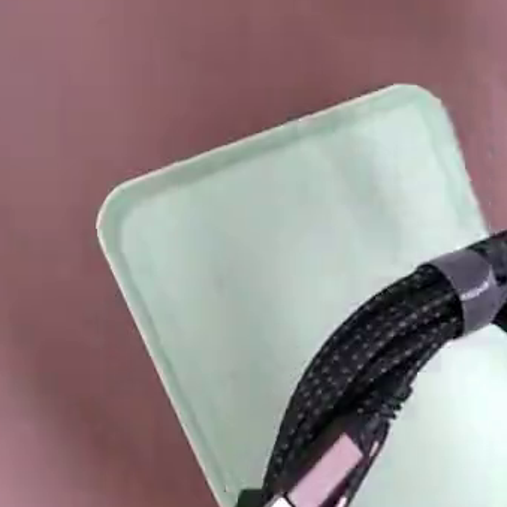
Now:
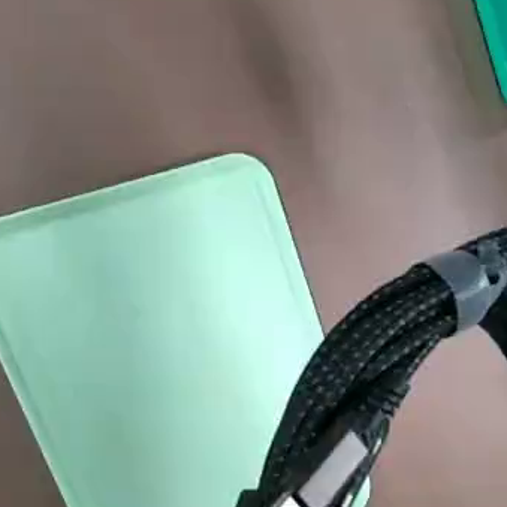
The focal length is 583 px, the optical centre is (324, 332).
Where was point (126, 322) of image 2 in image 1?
[276, 293]
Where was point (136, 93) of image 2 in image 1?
[283, 20]
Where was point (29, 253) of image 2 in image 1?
[169, 216]
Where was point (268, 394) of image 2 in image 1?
[440, 377]
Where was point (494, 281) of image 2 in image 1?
moved
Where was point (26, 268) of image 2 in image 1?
[167, 233]
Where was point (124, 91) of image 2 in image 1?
[269, 20]
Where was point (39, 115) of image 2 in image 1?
[176, 56]
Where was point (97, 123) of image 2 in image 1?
[240, 60]
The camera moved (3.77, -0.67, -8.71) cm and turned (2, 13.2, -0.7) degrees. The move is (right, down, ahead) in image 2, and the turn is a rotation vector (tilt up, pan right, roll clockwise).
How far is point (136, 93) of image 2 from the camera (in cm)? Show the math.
In image 1: (283, 20)
Lens distortion: small
Without the rotation = (283, 20) rotated by (-2, -13.2, 0.7) degrees = (149, 32)
Parallax in y = 32 - 93 = -61 px
Pixels from centre = 32 - 332 = -300 px
Depth = (focal length * move down - pixels from centre * move ahead) / parallax = (583 * (-0.67) - (-300) * (-8.71)) / (-61) = (-390.61 - 2613) / (-61) = -3003.61 / (-61) = 49.2 cm
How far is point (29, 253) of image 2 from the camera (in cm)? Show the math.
In image 1: (169, 216)
Lens distortion: small
Without the rotation = (169, 216) rotated by (-2, -13.2, 0.7) degrees = (16, 224)
Parallax in y = 224 - 253 = -29 px
Pixels from centre = 224 - 332 = -108 px
Depth = (focal length * move down - pixels from centre * move ahead) / parallax = (583 * (-0.67) - (-108) * (-8.71)) / (-29) = (-390.61 - 940.68) / (-29) = -1331.29 / (-29) = 45.9 cm
